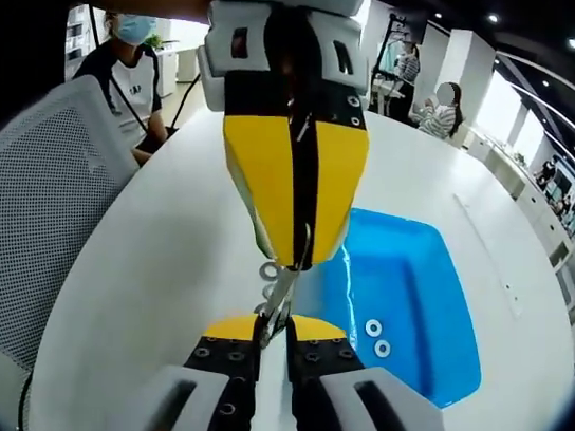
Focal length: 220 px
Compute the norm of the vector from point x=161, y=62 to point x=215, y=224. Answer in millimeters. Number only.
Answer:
3231
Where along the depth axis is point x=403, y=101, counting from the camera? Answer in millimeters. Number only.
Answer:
1918
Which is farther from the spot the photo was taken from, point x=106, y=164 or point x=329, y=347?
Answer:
point x=106, y=164
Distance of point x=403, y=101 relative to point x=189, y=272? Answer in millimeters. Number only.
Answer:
2519
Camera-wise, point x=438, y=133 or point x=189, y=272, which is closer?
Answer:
point x=189, y=272
